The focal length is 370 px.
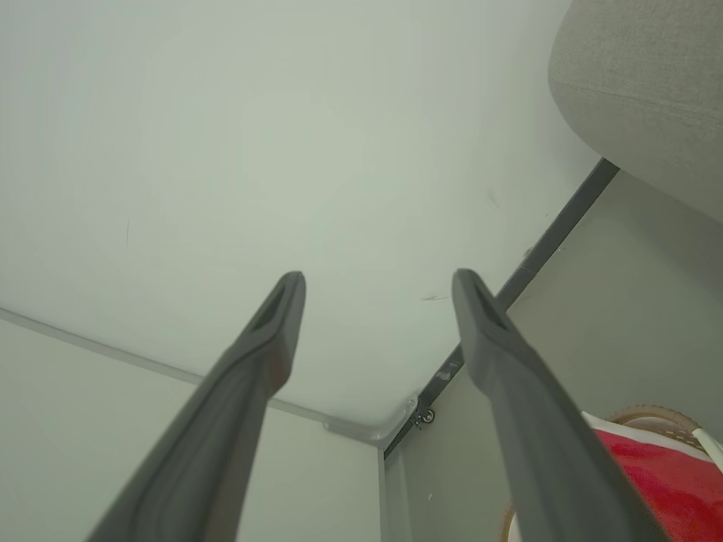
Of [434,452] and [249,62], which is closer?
[249,62]

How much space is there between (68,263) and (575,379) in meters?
1.105

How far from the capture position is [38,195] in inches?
30.94

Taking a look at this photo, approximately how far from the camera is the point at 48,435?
2.460 feet

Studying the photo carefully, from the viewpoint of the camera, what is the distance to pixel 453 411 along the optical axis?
93.5 centimetres

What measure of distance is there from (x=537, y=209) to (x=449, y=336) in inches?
13.90

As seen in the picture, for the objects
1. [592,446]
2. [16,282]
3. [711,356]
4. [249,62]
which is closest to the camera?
[592,446]

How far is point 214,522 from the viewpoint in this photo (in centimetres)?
5.5

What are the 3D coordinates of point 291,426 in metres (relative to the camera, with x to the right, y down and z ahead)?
(-0.195, 0.438, 1.018)

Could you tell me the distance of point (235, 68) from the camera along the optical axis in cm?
65.2

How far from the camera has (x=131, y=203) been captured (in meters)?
0.781

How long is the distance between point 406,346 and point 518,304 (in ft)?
0.938

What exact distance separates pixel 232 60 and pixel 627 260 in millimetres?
755

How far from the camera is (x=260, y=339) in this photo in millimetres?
83

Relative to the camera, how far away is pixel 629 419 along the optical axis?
14.66 inches

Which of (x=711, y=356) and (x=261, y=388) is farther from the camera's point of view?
(x=711, y=356)

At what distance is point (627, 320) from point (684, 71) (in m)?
0.469

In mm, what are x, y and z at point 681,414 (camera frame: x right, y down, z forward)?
(297, 133, 326)

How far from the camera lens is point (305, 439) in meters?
0.993

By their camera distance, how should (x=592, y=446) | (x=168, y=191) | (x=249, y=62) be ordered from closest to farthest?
1. (x=592, y=446)
2. (x=249, y=62)
3. (x=168, y=191)

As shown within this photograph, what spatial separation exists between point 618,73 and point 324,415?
1008mm

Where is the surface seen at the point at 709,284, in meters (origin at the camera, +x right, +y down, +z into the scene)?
(0.480, 0.018, 0.498)
